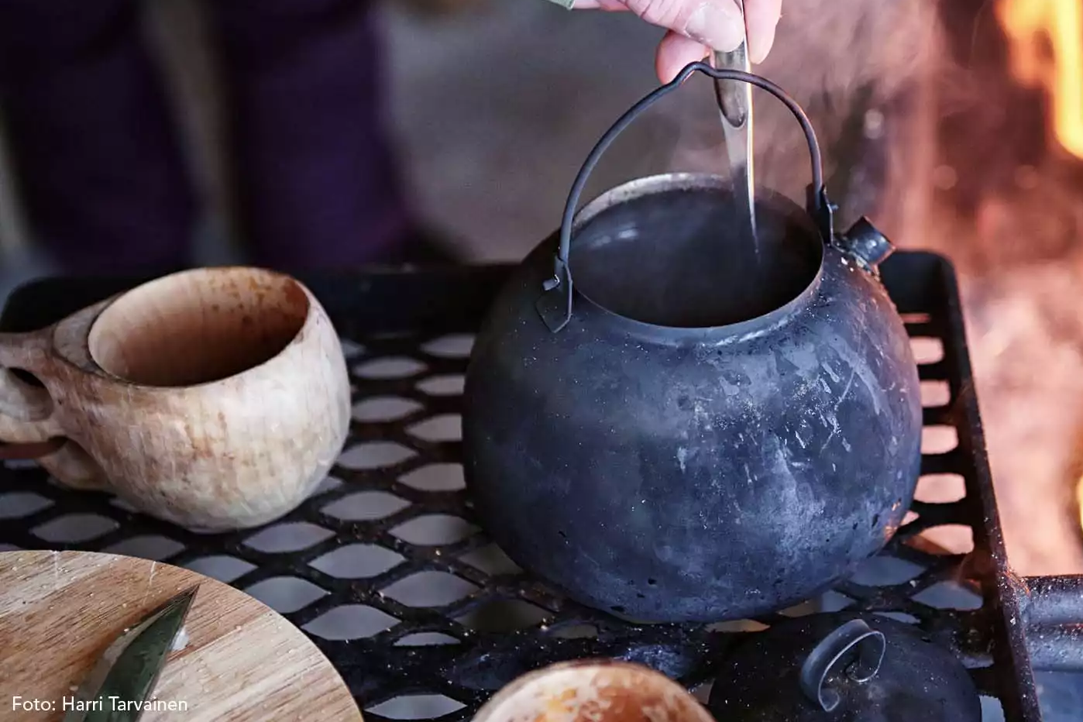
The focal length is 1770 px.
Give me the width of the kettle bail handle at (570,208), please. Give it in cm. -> 12.4 centimeters.
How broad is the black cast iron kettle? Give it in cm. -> 18.1 centimeters.
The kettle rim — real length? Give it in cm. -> 10.9 centimeters.
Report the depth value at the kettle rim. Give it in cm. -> 77.9 centimeters.
